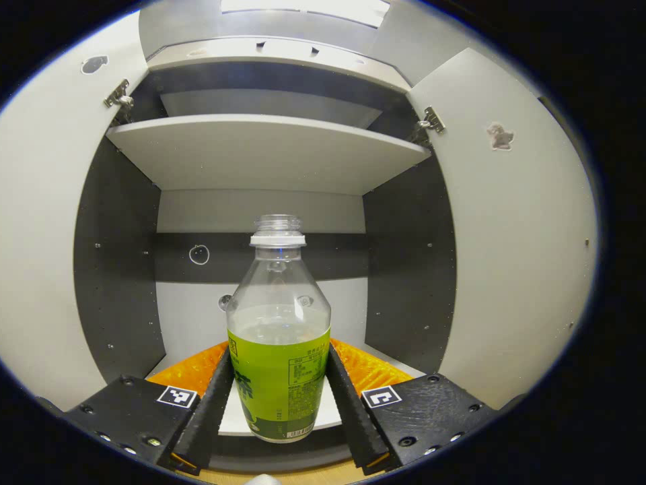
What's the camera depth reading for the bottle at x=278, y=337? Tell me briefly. It's roughly 0.093m from the lens.
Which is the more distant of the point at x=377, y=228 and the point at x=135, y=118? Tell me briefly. The farther one is the point at x=377, y=228.
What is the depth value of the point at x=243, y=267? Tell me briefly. Around 0.396m.
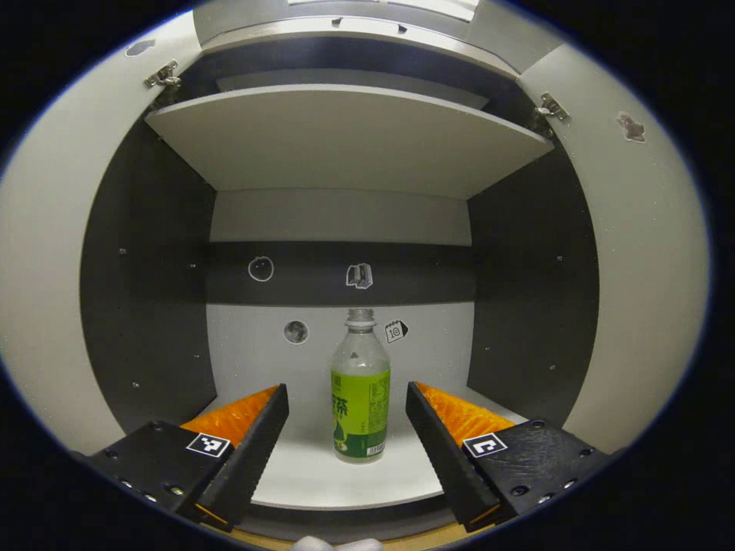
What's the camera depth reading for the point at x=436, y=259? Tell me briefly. It's roughly 0.417m from the lens.
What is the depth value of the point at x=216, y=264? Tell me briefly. Around 0.337m.
